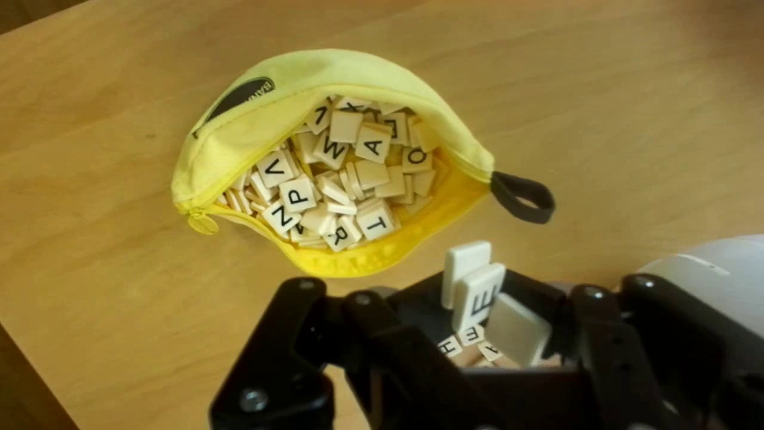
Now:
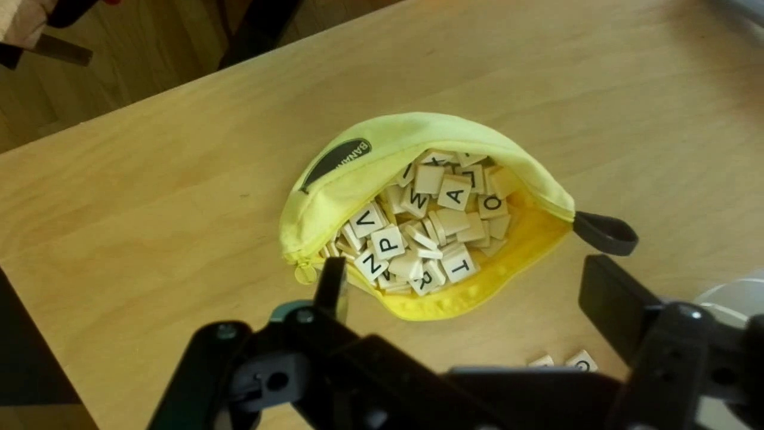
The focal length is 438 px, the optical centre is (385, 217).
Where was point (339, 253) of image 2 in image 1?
[248, 203]
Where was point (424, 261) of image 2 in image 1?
[337, 216]
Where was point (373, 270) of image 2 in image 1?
[284, 222]
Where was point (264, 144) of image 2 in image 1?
[167, 79]
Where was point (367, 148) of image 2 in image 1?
[271, 89]
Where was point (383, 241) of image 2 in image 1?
[292, 193]
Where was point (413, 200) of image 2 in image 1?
[327, 150]
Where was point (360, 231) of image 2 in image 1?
[269, 181]
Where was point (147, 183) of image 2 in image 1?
[45, 117]
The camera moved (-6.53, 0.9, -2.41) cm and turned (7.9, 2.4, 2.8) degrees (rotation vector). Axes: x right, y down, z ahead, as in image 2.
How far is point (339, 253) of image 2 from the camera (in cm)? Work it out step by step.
Match in image 1: (248, 203)
Lens distortion: small
Corrected for the turn = (248, 203) rotated by (-7.9, -2.4, -2.8) degrees = (228, 271)
Shift in x = 228 - 339 = -111 px
Pixels from centre = 228 - 385 = -157 px
Depth = (focal length × move right - pixels from centre × move ahead) / shift = (438 × (-6.53) - (-157) × (-2.41)) / (-111) = (-2860.14 - 378.37) / (-111) = -3238.51 / (-111) = 29.2 cm
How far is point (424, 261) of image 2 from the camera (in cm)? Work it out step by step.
Match in image 1: (337, 216)
Lens distortion: small
Corrected for the turn = (337, 216) rotated by (-7.9, -2.4, -2.8) degrees = (319, 280)
Shift in x = 319 - 424 = -105 px
Pixels from centre = 319 - 385 = -66 px
Depth = (focal length × move right - pixels from centre × move ahead) / shift = (438 × (-6.53) - (-66) × (-2.41)) / (-105) = (-2860.14 - 159.06) / (-105) = -3019.2 / (-105) = 28.8 cm
